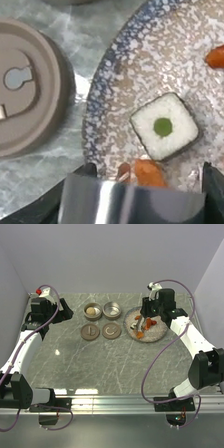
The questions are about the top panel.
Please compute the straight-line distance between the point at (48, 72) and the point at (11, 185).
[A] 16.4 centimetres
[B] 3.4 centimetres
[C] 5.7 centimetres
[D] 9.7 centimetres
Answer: D
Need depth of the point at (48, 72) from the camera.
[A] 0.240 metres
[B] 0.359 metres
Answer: B
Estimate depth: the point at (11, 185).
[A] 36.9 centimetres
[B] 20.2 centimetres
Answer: A
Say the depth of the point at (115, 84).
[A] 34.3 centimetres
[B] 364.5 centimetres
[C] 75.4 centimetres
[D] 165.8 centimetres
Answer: A
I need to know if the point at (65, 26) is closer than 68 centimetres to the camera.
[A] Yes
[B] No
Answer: A
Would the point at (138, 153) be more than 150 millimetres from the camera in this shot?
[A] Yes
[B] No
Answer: A
